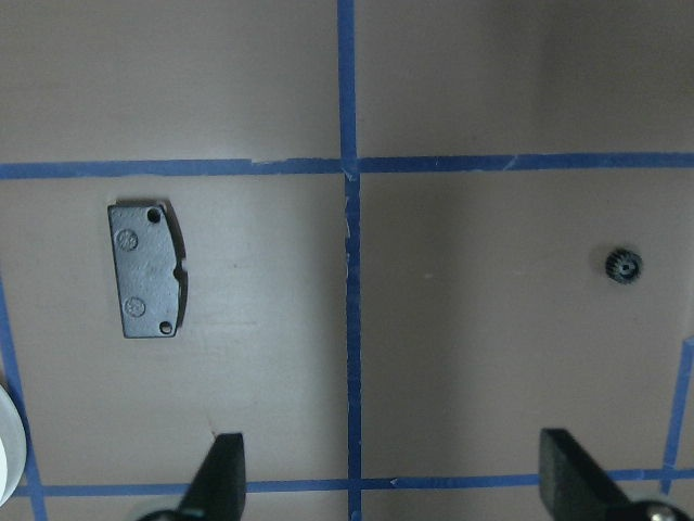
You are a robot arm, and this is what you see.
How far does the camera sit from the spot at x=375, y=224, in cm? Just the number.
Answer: 32.9
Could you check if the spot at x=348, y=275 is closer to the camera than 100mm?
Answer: No.
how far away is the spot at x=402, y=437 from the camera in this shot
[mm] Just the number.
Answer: 375
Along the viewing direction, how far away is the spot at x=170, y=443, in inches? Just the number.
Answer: 14.6
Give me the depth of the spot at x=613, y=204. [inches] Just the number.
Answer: 13.0
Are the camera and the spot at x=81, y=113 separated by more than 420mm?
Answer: No.
